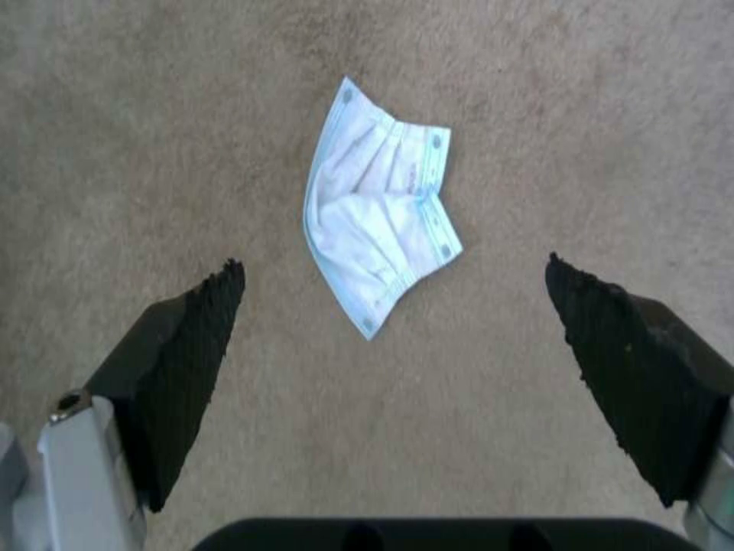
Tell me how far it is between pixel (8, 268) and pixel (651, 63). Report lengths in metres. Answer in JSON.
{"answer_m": 0.522}

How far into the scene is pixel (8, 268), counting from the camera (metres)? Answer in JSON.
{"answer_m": 0.317}

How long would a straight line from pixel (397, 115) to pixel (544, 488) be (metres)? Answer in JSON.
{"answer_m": 0.222}

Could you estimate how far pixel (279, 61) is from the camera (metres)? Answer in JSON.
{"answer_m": 0.302}

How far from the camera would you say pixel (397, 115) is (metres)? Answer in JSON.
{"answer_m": 0.282}

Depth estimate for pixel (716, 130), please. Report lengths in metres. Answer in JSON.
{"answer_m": 0.250}

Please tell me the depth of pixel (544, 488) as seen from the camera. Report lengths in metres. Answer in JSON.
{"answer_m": 0.244}

